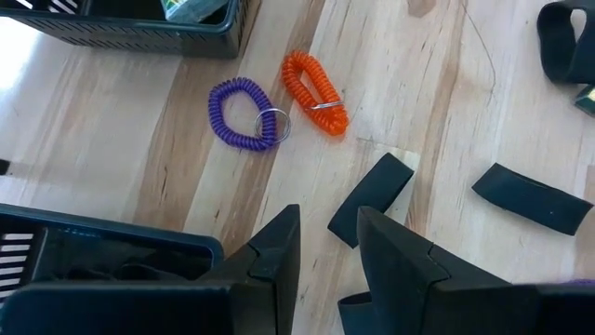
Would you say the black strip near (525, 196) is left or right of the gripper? Right.
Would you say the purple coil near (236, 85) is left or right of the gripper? Left.
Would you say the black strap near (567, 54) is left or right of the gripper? Right.
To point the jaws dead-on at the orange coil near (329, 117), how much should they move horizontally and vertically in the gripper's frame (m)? Right: 0.008 m and up: 0.022 m.
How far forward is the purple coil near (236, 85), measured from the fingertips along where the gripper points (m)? 0.112 m.
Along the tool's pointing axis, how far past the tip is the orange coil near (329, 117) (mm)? 89 mm.
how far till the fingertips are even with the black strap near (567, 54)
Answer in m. 0.093 m.
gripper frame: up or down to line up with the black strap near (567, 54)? Up.
